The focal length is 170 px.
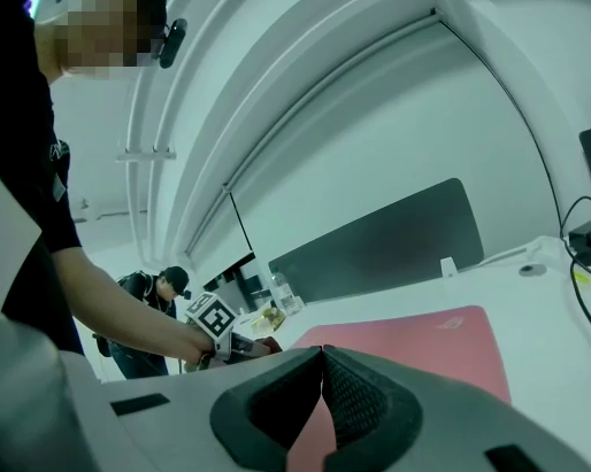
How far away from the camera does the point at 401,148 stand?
2.006ft

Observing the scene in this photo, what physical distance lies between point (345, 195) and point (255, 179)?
0.704m

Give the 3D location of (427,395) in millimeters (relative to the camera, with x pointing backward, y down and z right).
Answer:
(-36, 58, 46)

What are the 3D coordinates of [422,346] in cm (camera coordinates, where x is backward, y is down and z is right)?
(-20.0, 17.7, 20.2)

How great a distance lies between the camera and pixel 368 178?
730 mm

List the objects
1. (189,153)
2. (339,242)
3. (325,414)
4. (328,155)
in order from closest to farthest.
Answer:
1. (325,414)
2. (339,242)
3. (328,155)
4. (189,153)

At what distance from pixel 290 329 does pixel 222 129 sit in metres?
1.316

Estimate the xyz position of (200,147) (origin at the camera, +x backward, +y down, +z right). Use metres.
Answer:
(-1.216, -0.669, -0.720)

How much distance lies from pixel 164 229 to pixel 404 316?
268.9 cm

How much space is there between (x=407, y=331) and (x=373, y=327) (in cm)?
8.8

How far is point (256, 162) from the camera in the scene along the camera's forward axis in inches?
47.52

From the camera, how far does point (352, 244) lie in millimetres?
541

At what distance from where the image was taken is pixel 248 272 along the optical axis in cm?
205.9

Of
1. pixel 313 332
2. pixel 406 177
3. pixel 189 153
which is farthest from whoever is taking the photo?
pixel 189 153

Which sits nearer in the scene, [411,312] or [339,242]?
[411,312]

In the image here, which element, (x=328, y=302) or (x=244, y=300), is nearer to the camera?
(x=328, y=302)

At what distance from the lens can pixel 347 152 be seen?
0.773 meters

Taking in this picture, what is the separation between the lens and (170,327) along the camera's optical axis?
0.246m

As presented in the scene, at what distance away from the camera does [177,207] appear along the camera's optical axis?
5.806 ft

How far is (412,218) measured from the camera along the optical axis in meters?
0.410

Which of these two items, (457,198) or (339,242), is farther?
(339,242)

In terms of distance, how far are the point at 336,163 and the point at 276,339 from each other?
0.807 meters

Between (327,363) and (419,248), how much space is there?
0.459 metres
